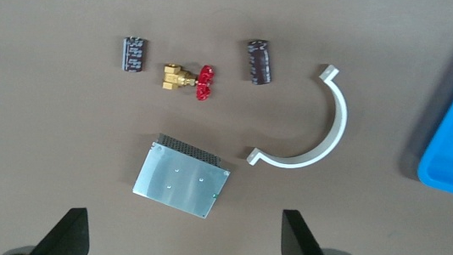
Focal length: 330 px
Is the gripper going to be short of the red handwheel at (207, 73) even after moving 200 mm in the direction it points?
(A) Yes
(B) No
(A)
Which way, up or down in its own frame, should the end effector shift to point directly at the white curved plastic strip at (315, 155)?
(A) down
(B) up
(A)
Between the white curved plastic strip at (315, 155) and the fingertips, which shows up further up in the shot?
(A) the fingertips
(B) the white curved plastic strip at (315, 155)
(B)
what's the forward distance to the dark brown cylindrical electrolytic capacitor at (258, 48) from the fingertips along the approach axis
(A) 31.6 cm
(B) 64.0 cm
(A)
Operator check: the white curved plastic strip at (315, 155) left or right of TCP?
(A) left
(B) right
(B)
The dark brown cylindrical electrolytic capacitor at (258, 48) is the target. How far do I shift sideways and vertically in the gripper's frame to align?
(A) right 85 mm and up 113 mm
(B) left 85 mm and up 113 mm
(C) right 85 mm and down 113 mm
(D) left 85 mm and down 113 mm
(A)
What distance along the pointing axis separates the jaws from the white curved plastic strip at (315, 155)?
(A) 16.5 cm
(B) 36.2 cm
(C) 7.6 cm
(B)
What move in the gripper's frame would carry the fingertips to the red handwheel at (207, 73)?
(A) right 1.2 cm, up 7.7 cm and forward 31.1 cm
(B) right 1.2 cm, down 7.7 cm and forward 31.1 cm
(A)
